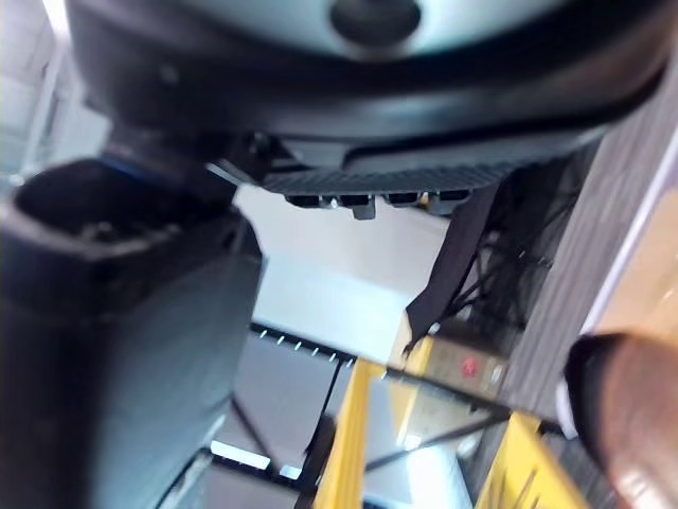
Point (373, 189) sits 7.9 cm from the camera.
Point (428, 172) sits 6.7 cm from the camera.
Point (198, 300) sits 6.0 cm from the camera.
